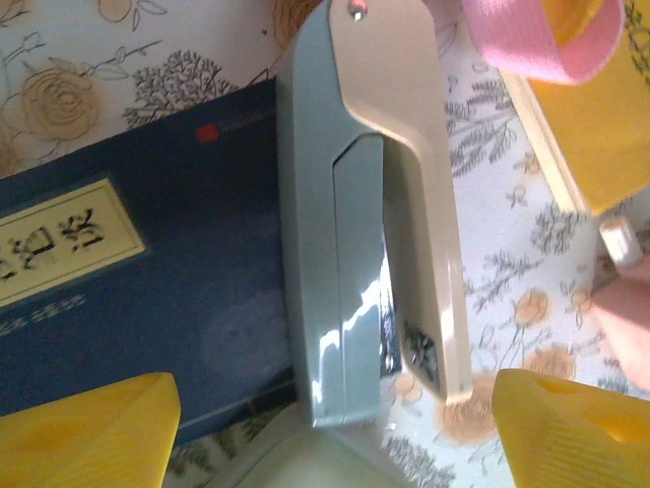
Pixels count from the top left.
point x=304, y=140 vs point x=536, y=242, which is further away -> point x=536, y=242
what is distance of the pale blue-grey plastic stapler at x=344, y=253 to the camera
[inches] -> 5.2
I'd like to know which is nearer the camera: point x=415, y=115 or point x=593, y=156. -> point x=415, y=115
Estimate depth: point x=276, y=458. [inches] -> 5.9
